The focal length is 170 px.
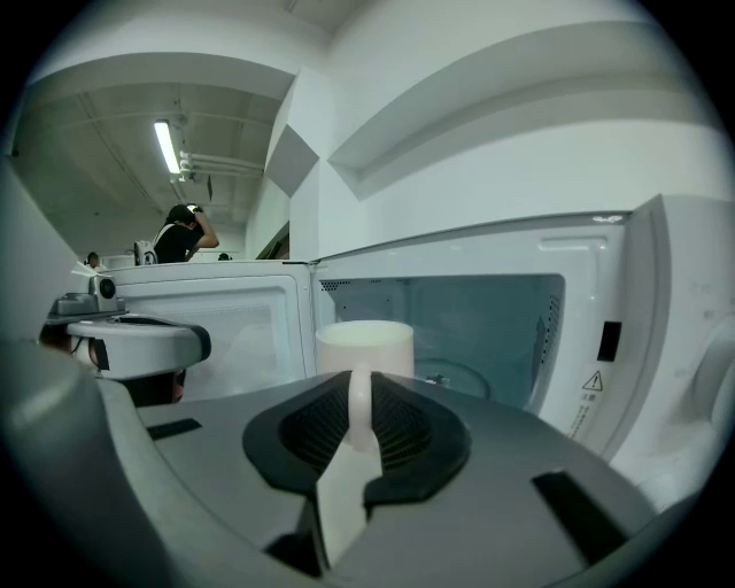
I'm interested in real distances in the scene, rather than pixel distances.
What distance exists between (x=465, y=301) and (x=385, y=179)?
20.95 inches

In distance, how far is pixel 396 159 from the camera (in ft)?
1.80

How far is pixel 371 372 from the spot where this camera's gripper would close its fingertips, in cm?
1.1

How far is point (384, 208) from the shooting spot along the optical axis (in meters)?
0.62

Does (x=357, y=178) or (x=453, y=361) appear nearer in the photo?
(x=453, y=361)

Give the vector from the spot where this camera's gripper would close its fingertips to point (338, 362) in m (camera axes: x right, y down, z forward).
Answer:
(-0.012, -0.002, 0.007)

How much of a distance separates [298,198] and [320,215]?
0.33m

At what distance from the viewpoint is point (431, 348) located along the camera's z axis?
40.5 cm

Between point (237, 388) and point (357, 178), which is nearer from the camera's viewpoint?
point (237, 388)

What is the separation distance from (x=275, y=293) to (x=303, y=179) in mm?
747

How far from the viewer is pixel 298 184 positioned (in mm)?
782

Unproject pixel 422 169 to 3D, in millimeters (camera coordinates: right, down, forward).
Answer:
(182, -382, 478)

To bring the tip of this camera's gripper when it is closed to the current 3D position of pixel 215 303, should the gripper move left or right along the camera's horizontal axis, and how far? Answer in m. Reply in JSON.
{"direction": "left", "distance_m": 0.200}

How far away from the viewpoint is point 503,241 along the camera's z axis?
8.7cm

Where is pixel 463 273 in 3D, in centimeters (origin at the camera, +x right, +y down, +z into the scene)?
(6.7, -1.0, 11.0)

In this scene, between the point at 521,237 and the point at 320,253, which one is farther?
the point at 320,253

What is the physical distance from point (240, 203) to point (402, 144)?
184.66 inches

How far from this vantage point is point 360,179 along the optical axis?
2.312ft

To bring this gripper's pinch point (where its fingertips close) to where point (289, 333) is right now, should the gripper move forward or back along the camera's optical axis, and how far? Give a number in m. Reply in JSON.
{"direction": "forward", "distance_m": 0.150}

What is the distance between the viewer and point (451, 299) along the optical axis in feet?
1.24

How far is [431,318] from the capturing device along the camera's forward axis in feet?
1.37

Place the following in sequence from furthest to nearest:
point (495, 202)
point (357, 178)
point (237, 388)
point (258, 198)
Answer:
point (258, 198), point (357, 178), point (495, 202), point (237, 388)

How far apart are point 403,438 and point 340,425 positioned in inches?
1.62

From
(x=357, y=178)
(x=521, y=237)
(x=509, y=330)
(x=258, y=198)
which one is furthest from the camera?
(x=258, y=198)

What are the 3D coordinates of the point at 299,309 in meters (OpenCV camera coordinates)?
(-0.104, 0.033, 0.261)

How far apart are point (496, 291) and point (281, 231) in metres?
1.52

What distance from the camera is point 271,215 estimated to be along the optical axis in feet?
5.27
